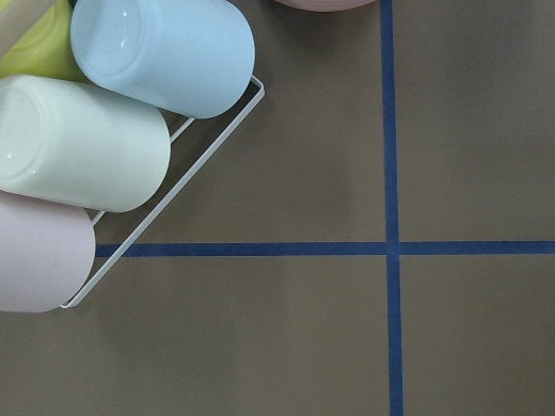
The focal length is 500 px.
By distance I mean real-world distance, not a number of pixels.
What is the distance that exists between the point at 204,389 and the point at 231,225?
123 millimetres

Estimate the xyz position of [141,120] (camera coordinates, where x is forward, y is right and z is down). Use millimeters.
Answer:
(279, -76, -49)

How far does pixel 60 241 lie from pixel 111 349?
0.134 meters

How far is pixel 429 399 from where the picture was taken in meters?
0.360

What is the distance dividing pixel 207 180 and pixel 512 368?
0.266m

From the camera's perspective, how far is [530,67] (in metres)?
0.384

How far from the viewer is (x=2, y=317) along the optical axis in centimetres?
38.2

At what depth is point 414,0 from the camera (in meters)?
0.395

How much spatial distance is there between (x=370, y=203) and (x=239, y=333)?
0.457 ft

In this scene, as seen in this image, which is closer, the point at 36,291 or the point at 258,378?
the point at 36,291

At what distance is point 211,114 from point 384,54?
0.539 ft

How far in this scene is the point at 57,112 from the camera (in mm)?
234

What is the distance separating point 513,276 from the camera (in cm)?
36.7

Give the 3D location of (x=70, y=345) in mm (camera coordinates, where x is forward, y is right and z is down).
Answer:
(377, -156, 103)

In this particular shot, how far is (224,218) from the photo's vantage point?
1.255ft

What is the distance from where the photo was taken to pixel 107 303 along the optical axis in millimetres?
380

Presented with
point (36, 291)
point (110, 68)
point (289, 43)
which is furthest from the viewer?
point (289, 43)

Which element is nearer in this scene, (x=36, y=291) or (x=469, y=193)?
(x=36, y=291)

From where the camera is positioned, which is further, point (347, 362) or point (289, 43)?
point (289, 43)

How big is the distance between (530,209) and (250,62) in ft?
0.780

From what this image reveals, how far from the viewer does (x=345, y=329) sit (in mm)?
369

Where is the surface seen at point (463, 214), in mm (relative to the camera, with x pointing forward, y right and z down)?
(374, 141, 5)

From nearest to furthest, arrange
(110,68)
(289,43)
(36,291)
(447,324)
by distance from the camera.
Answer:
(110,68), (36,291), (447,324), (289,43)
